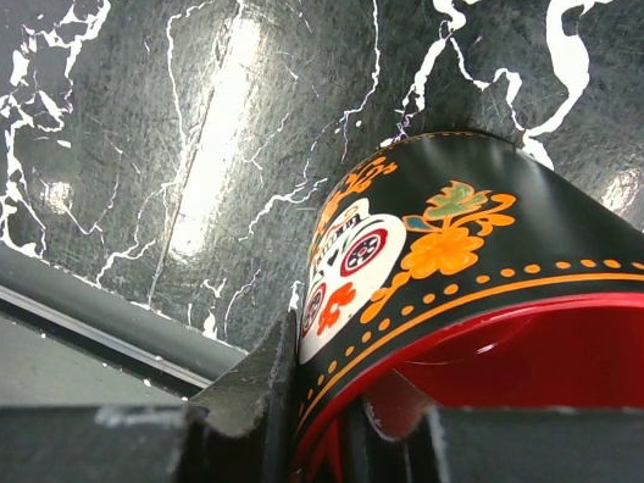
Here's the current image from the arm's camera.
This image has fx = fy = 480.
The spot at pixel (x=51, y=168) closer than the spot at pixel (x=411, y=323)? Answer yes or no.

No.

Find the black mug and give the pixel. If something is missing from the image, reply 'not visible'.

(x=477, y=248)

